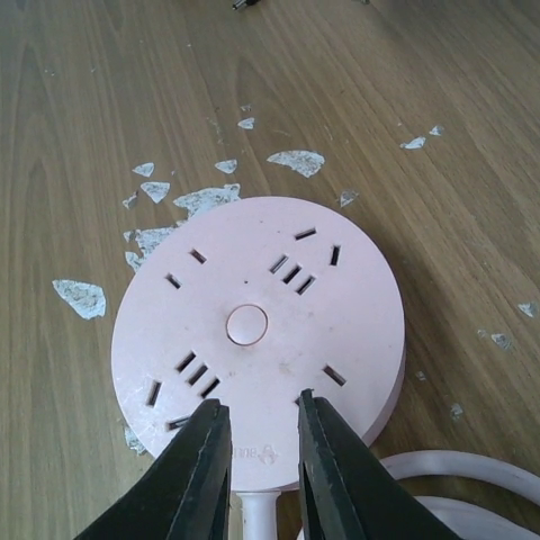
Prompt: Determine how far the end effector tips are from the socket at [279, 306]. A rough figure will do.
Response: 5 cm.

